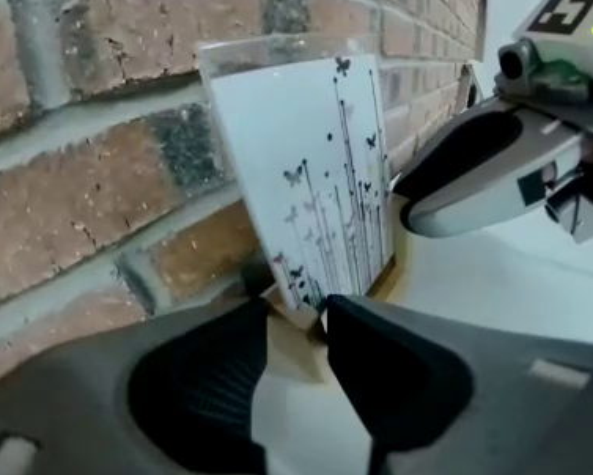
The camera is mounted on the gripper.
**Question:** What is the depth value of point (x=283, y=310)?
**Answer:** 10.4 cm

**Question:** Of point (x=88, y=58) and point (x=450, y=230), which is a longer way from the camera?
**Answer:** Point (x=450, y=230)

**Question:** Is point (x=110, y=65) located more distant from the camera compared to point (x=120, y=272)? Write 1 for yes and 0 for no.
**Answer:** 0

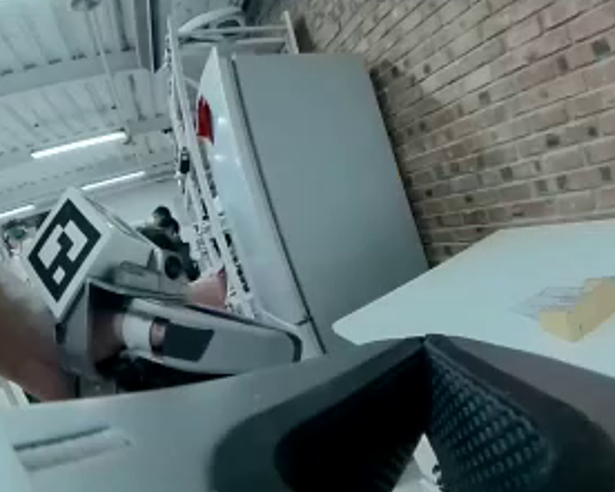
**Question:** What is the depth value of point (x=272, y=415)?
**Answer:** 7.0 cm

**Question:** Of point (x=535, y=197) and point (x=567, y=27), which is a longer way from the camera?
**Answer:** Point (x=535, y=197)

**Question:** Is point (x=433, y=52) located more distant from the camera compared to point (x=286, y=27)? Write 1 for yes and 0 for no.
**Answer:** 0

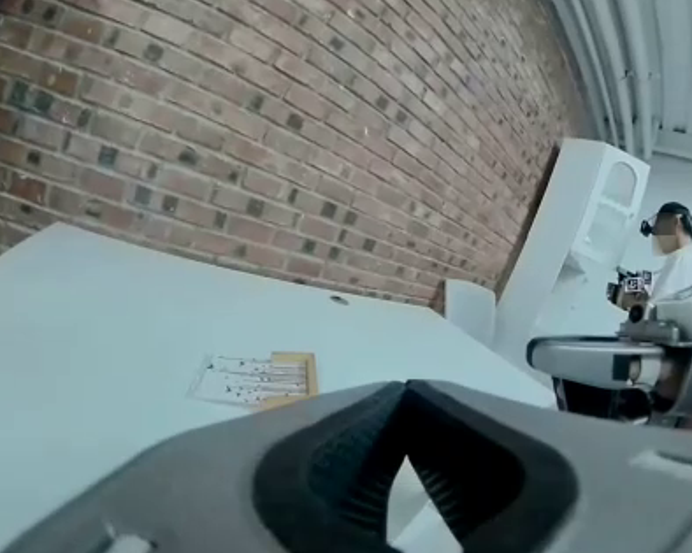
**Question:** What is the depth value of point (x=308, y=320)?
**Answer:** 60.4 cm

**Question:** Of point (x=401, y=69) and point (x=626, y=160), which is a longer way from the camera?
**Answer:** Point (x=626, y=160)

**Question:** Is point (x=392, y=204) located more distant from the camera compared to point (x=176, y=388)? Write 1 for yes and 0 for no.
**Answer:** 1

